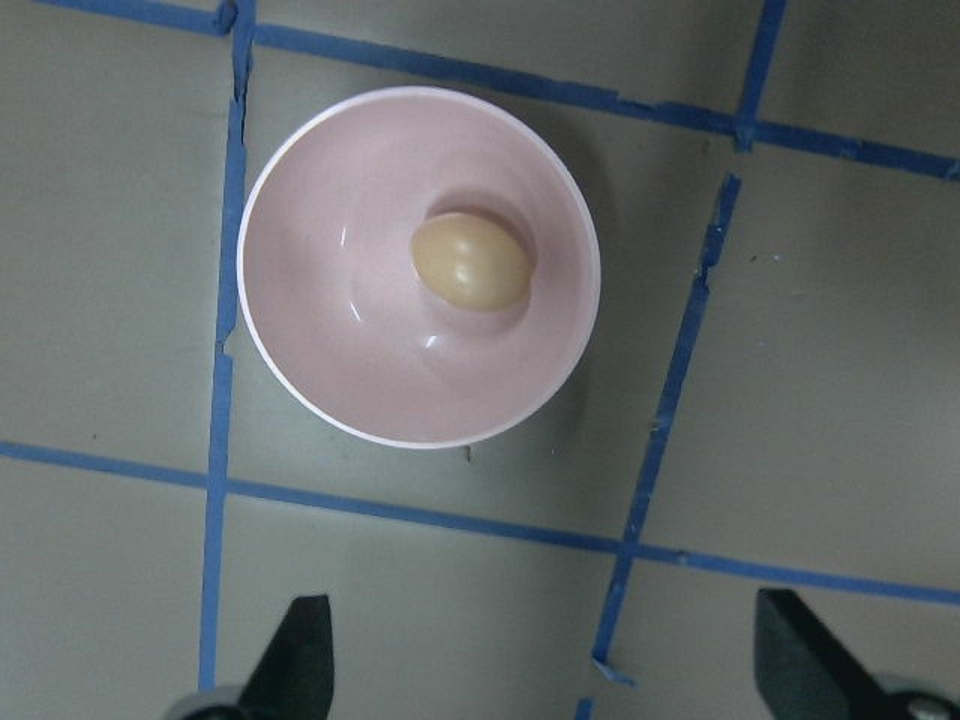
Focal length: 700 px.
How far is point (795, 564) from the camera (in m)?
0.41
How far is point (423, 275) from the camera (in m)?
0.32
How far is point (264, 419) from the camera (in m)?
0.38
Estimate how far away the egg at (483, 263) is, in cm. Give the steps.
Actual size ~ 5.7 cm
Edge pixels: (411, 250), (532, 273)
Size in pixels = sqrt((532 - 411)**2 + (273 - 250)**2) = 123 px
Distance = focal length * actual size / size in pixels = 700 * 5.7 / 123 = 32.4 cm
